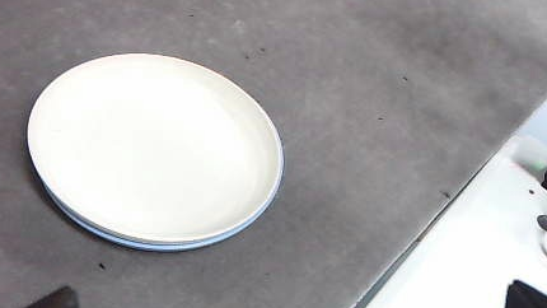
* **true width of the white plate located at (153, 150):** 20.7 centimetres.
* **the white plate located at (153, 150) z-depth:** 50.0 centimetres.
